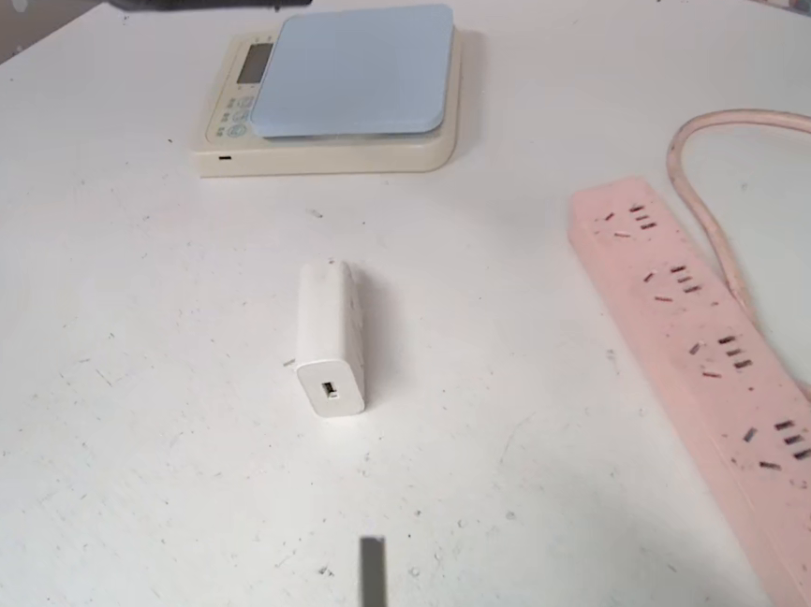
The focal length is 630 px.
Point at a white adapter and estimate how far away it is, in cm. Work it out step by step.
Location: (331, 326)
Opposite edges: (325, 261), (331, 416)
Apparent size = sqrt((331 - 325)^2 + (416 - 261)^2) = 155 px
Actual size: about 7.5 cm
Distance from the camera = focal length * actual size / apparent size = 630 * 7.5 / 155 = 30.5 cm
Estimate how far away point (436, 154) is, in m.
0.398
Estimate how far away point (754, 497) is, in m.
0.242
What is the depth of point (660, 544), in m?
0.265
